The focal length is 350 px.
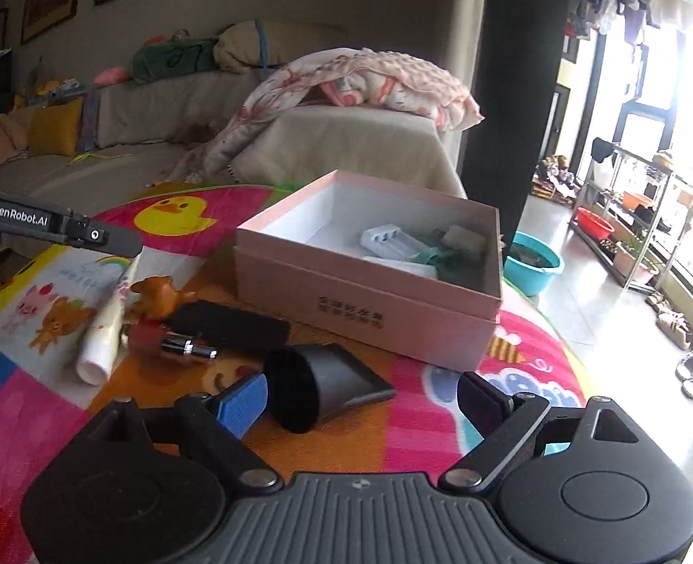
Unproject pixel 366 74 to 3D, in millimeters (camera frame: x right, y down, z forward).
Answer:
(27, -326, 475)

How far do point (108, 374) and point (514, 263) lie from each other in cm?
133.8

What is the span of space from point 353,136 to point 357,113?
0.042 metres

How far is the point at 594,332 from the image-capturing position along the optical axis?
121.8 cm

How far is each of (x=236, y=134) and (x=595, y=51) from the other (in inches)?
150.47

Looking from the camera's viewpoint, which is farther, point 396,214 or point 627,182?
point 627,182

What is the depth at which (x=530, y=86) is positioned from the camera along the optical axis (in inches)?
32.00

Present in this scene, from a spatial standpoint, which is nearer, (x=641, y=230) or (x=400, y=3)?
(x=400, y=3)

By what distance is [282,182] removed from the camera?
0.539 meters

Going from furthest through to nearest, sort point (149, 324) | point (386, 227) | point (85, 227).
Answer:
point (386, 227) → point (149, 324) → point (85, 227)

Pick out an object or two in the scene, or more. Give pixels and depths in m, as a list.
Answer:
- cream tube (107,331): 0.203 m
- pink box (370,306): 0.238 m
- cartoon play mat (179,212): 0.427 m
- lipstick (170,343): 0.210 m
- dark wedge-shaped case (324,385): 0.173 m

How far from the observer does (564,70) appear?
2520 mm

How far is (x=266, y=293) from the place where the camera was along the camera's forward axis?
0.881 feet

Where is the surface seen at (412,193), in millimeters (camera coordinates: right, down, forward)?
(75, -102, 386)

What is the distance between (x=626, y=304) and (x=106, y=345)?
2.102m

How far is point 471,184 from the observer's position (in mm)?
999

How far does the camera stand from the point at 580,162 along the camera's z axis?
2761mm

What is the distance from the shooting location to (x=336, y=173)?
40.1 cm
